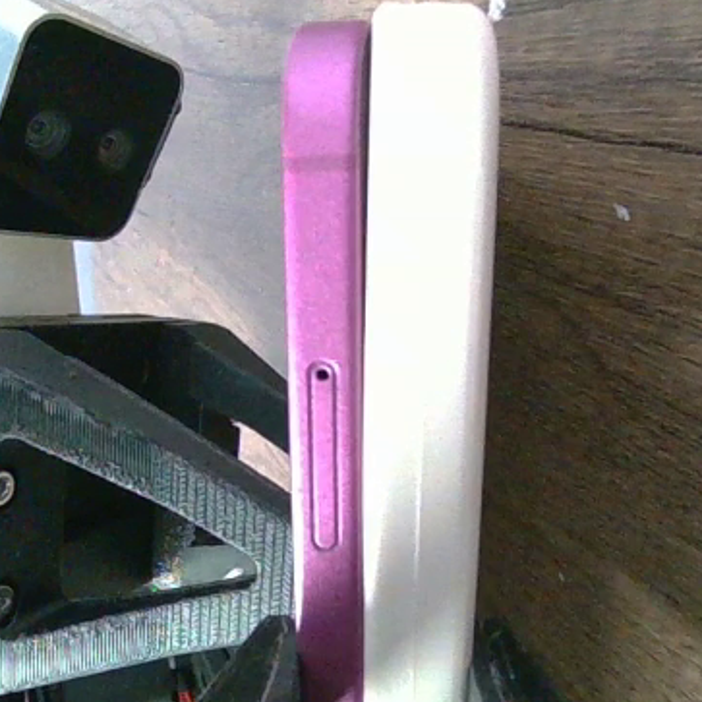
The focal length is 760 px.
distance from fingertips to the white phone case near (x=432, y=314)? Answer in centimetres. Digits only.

4.8

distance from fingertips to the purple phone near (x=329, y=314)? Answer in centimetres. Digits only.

4.7

